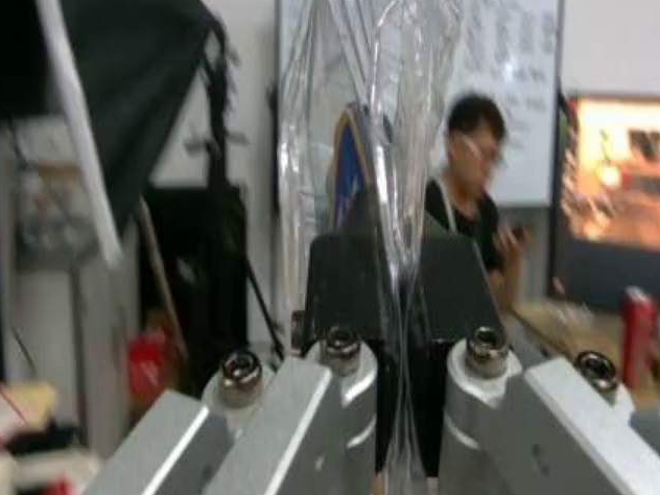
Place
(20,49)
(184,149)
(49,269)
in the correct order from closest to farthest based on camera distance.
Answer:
(20,49), (49,269), (184,149)

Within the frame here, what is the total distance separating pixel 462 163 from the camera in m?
1.633

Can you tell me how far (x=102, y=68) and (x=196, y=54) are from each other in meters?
0.220

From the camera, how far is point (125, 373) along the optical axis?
2.214 metres

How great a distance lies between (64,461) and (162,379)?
1236mm

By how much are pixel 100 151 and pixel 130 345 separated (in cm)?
135.3

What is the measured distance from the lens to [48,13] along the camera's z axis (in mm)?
941

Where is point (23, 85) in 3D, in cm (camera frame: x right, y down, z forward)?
(-62.9, -25.0, 103.4)

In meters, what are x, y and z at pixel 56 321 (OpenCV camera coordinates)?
(-0.837, 0.168, 1.578)

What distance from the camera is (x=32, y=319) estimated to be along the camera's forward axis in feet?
5.069

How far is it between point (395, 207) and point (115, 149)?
3.543ft

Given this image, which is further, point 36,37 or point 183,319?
point 183,319

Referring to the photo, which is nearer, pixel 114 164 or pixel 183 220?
pixel 114 164

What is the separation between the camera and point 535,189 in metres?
2.581

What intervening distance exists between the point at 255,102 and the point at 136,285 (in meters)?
0.845

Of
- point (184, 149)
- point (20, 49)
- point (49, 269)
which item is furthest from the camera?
point (184, 149)

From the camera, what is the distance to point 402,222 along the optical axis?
127 millimetres

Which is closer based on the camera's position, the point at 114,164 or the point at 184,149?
the point at 114,164

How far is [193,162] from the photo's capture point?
8.046 ft

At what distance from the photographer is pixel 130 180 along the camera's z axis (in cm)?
110.9

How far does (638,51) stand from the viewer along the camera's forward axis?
247.1cm

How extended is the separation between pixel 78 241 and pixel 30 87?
2.305ft

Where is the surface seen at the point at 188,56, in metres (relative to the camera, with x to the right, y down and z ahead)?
(-0.333, -0.336, 1.179)
